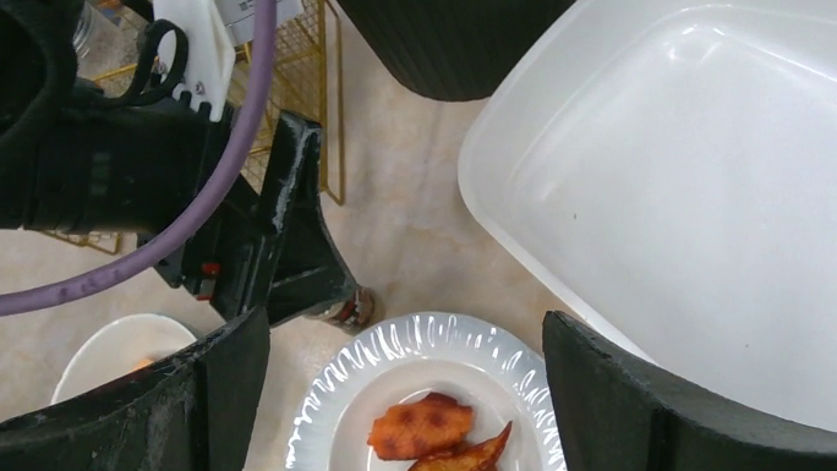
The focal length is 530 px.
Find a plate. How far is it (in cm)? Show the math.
Pixel: (142, 337)
Edges: (62, 373), (178, 322)
Size in the image = √((178 − 62)² + (373 − 322)²) = 127 px
Physical size ≈ 10.3 cm
Distance from the camera = focal length × physical size / size in the image = 530 × 10.3 / 127 = 43.0 cm
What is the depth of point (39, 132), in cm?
17.6
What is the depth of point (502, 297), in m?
0.401
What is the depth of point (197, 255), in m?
0.241
